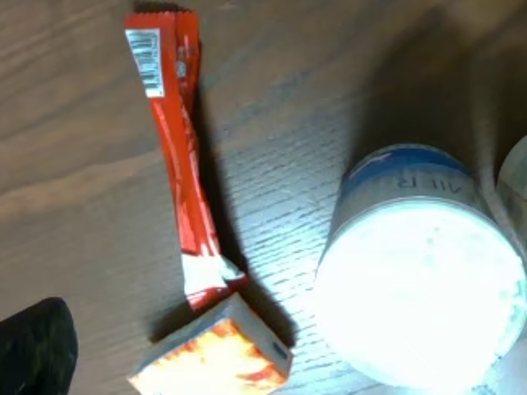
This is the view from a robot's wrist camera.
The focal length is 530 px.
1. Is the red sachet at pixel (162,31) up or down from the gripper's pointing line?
up
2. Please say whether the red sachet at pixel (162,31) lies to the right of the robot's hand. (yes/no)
no
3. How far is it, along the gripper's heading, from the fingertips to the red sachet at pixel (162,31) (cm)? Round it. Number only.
18
